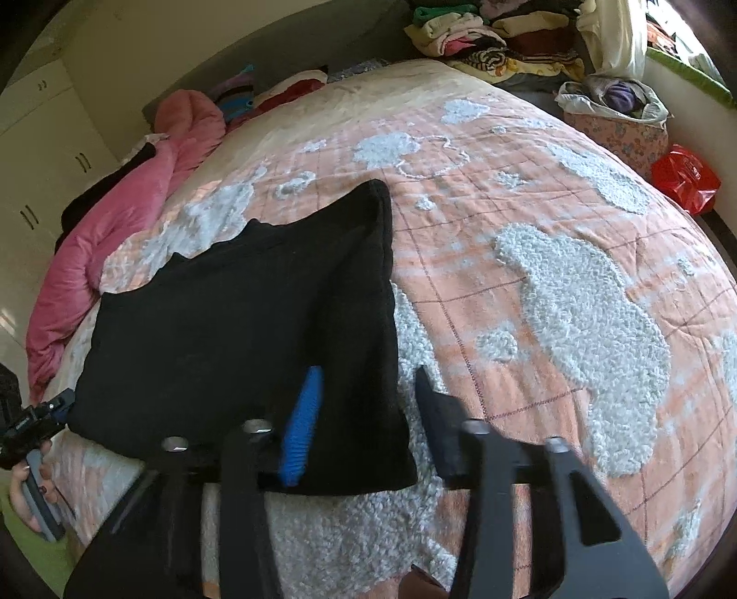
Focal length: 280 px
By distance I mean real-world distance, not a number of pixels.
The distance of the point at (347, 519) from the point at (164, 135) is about 148 centimetres.
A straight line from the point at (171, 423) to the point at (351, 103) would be 82 centimetres long.
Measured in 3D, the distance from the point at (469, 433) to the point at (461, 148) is 32 centimetres.
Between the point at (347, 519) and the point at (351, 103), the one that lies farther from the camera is the point at (351, 103).
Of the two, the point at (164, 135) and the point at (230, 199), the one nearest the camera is the point at (230, 199).
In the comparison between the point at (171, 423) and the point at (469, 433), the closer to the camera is the point at (469, 433).
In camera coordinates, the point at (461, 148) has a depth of 29 centimetres.
